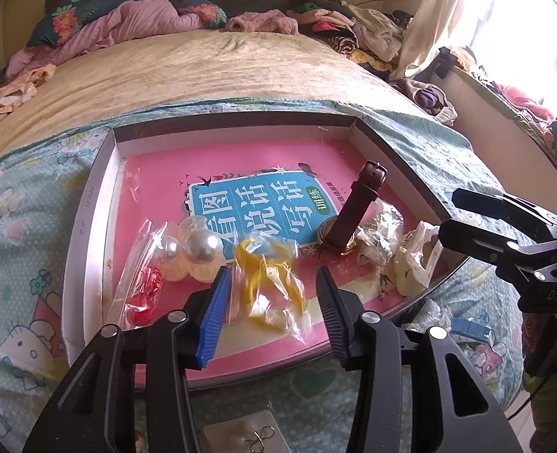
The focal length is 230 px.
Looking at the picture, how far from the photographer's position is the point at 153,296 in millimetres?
105

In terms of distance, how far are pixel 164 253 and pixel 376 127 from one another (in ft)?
1.226

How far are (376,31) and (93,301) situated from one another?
1876 mm

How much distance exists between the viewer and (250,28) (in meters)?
0.898

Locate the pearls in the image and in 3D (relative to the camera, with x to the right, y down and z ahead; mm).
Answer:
[196,248], at (-45, 12, 124)

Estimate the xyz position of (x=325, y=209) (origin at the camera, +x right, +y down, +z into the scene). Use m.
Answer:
(0.042, -0.015, 0.203)

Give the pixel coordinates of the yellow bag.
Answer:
[268,282]

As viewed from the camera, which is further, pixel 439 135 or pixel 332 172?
pixel 439 135

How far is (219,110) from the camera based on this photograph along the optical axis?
28.7 cm

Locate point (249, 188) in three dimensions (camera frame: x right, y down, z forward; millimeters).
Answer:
(-26, -33, 202)

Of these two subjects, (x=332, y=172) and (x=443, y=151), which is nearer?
(x=332, y=172)

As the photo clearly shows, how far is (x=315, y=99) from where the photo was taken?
15.25 inches

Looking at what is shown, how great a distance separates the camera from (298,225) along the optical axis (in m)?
0.187

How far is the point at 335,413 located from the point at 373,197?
13.8cm

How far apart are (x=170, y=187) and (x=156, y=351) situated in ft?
0.540

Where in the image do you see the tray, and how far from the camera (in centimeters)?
[82,240], 11.3 centimeters

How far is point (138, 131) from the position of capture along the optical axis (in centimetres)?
19.4

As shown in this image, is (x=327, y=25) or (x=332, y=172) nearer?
(x=332, y=172)

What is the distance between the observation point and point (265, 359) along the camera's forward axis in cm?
12.1

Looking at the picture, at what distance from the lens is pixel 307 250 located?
0.576ft
